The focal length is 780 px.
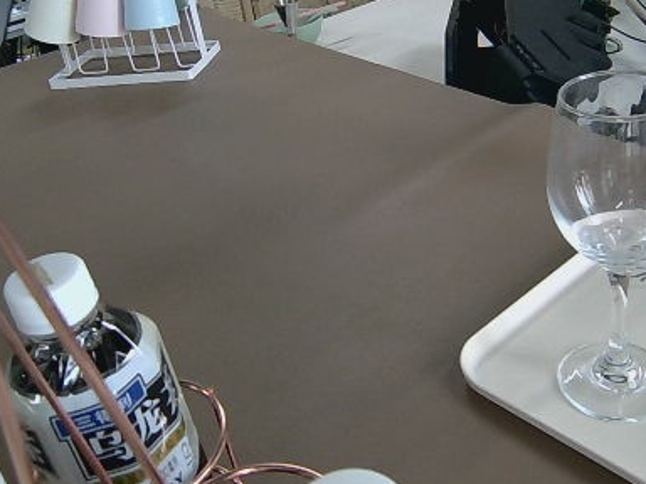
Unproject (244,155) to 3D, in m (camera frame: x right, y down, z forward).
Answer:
(-0.087, -0.097, 0.864)

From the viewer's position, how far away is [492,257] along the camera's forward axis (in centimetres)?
62.3

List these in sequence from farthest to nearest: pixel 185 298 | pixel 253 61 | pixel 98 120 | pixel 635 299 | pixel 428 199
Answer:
pixel 253 61 > pixel 98 120 > pixel 428 199 > pixel 185 298 > pixel 635 299

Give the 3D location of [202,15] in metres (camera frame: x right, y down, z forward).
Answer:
(-0.218, -0.410, 1.393)

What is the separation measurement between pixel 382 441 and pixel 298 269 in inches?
8.09

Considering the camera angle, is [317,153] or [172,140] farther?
[172,140]

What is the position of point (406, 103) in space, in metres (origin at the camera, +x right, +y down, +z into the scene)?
(0.099, -0.166, 0.915)

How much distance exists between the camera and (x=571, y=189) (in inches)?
15.78

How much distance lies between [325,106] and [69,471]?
2.248 feet

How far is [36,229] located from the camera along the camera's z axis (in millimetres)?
791

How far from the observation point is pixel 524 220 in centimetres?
66.2

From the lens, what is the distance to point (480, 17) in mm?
1078

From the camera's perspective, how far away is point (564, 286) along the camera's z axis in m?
0.572

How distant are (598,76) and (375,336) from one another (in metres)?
0.248

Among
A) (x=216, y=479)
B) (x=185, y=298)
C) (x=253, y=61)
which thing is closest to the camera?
(x=216, y=479)

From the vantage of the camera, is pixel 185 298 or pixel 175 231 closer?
pixel 185 298

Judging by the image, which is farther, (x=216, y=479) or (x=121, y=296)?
(x=121, y=296)

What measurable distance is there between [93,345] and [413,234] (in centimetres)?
40.9

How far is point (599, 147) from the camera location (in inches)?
15.04

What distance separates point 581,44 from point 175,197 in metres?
0.552

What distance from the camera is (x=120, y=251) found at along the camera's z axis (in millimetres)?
730

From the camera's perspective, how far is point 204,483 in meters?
0.353

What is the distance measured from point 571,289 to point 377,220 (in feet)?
0.639
